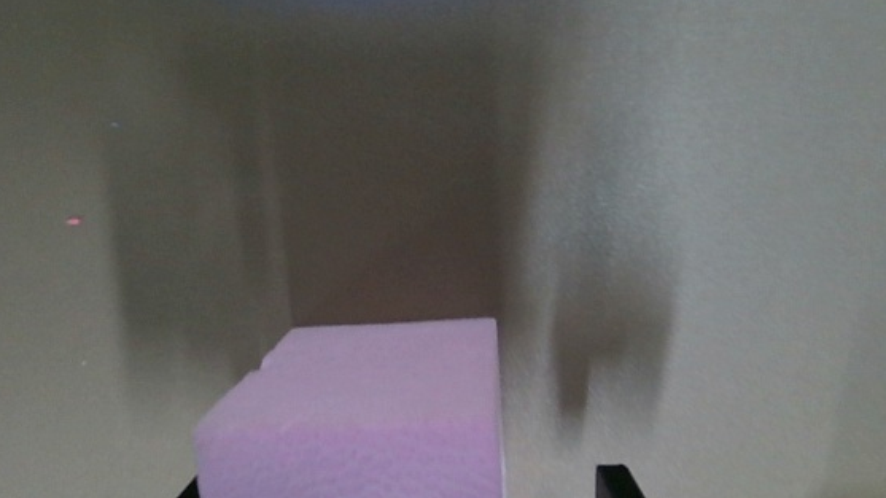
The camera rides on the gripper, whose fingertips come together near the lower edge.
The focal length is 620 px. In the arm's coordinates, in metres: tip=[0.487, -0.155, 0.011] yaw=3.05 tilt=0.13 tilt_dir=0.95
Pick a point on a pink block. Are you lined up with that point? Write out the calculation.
Pink block: at (352, 466)
Spot straight below the gripper: (416, 487)
Error right in the picture ≈ -0.005 m
Error up in the picture ≈ 0.035 m
Picture right, in the arm's axes = (cos(yaw), sin(yaw)) = (cos(3.05), sin(3.05)) = (-0.996, 0.091)
Picture up, in the arm's axes = (-sin(yaw), cos(yaw)) = (-0.091, -0.996)
Move = error right · picture right + error up · picture up = -0.005 · (-0.996, 0.091) + 0.035 · (-0.091, -0.996) = (0.002, -0.035) m
Target = tip + move = (0.487, -0.155) + (0.002, -0.035) = (0.489, -0.190) m
Length of the move = √(0.002² + (-0.035)²) = 0.035 m
Lined up (within 0.02 m)? 0.035 ≥ 0.02, so no
